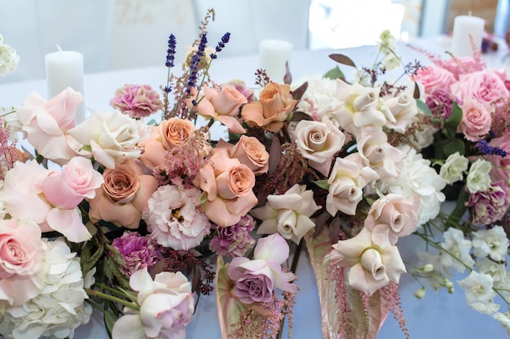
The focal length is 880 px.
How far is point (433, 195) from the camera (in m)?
1.415
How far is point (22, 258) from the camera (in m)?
1.062
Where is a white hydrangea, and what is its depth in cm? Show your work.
Location: (418, 184)
Endpoints: (400, 148), (436, 215)
Size in pixels = sqrt((436 - 400)**2 + (215 - 148)**2) = 76 px
True size ~ 12.2 cm
Distance = focal length * true size / size in pixels = 880 * 12.2 / 76 = 141.3 cm
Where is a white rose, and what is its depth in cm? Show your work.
Location: (108, 137)
Endpoints: (68, 130), (136, 144)
Size in pixels = sqrt((136 - 68)**2 + (144 - 130)**2) = 69 px
True size ~ 9.1 cm
Distance = focal length * true size / size in pixels = 880 * 9.1 / 69 = 116.1 cm
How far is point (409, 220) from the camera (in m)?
1.271
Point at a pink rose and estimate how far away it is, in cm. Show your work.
Location: (51, 123)
Endpoints: (48, 101), (57, 162)
Size in pixels = sqrt((57 - 48)**2 + (162 - 101)**2) = 62 px
True size ~ 8.3 cm
Distance = focal length * true size / size in pixels = 880 * 8.3 / 62 = 117.8 cm
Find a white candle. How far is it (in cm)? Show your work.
Location: (65, 75)
Endpoints: (59, 47), (80, 122)
Size in pixels = sqrt((80 - 59)**2 + (122 - 47)**2) = 78 px
True size ~ 14.1 cm
Distance = focal length * true size / size in pixels = 880 * 14.1 / 78 = 159.1 cm
